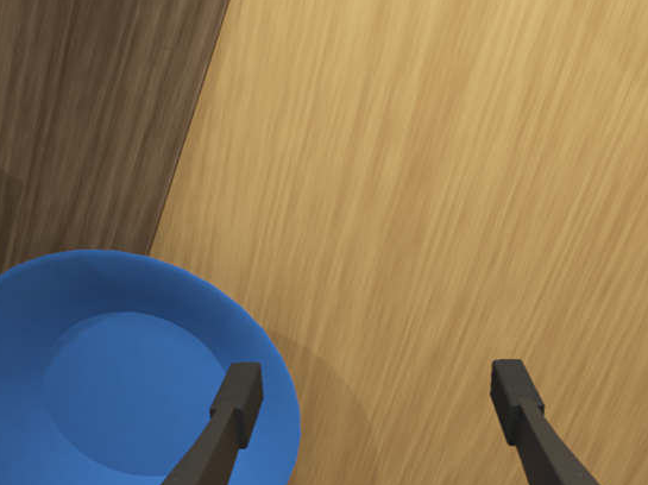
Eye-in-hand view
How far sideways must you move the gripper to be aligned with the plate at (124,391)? Close to 0.127 m left.
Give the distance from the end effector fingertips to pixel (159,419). Estimated at 0.168 m.
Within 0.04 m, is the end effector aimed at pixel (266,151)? No
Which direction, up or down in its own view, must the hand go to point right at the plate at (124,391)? Go down.
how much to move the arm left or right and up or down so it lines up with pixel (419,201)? 0.020 m right and 0.034 m up in the gripper's own frame.
